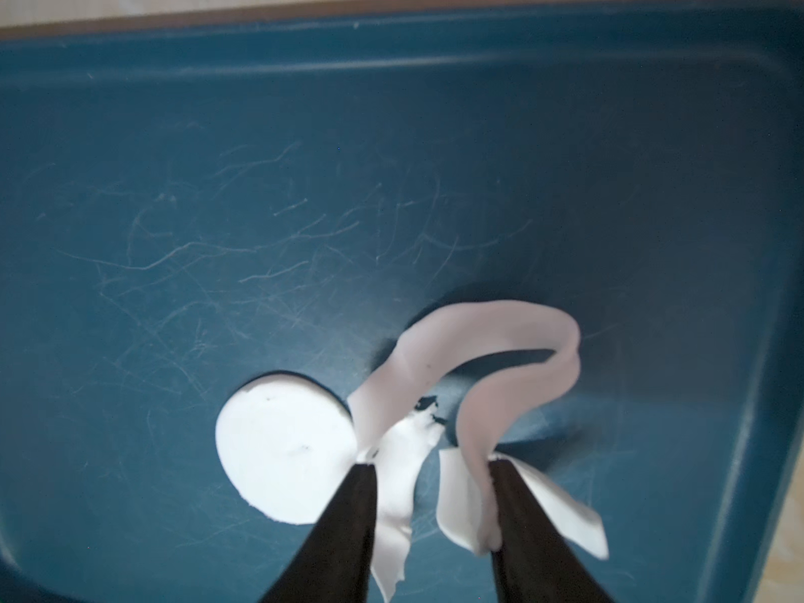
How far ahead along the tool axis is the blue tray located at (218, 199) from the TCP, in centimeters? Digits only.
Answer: 6.3
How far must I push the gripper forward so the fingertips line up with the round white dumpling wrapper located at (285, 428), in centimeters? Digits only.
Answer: 3.7
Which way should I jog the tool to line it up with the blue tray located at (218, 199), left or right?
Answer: left
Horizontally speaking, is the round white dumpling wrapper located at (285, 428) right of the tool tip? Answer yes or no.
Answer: no
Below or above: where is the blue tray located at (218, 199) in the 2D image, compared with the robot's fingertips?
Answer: above
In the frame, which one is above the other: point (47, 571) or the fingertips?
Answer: the fingertips
